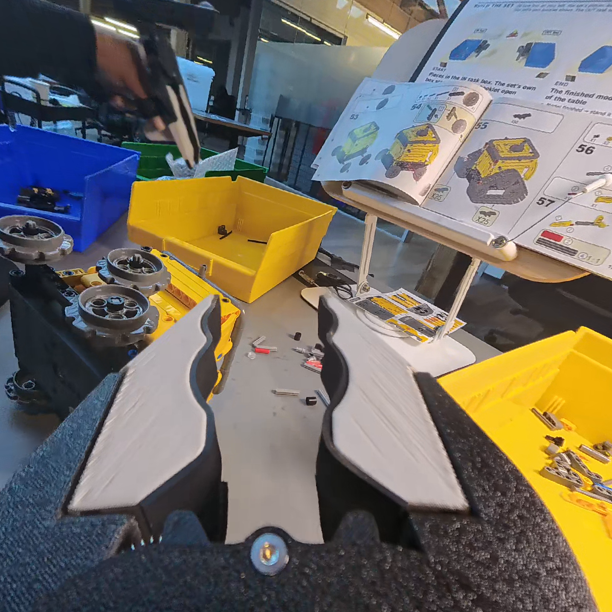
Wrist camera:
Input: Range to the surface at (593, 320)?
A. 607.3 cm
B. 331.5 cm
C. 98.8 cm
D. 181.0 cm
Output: D
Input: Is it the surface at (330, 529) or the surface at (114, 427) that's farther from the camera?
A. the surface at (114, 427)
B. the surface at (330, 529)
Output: B
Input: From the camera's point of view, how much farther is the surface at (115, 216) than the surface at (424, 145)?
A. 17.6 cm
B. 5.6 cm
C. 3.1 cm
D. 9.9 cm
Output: A
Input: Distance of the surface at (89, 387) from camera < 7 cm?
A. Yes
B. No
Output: B
